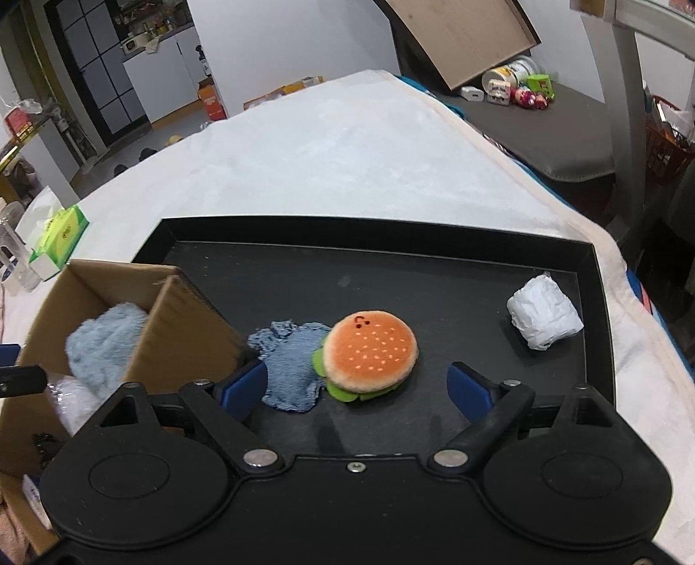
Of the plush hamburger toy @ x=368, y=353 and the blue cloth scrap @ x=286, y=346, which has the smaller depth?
plush hamburger toy
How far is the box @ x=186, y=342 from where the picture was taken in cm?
15.5
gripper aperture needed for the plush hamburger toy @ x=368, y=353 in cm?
6.0
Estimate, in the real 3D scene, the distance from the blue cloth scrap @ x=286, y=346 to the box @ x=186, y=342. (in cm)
7.0
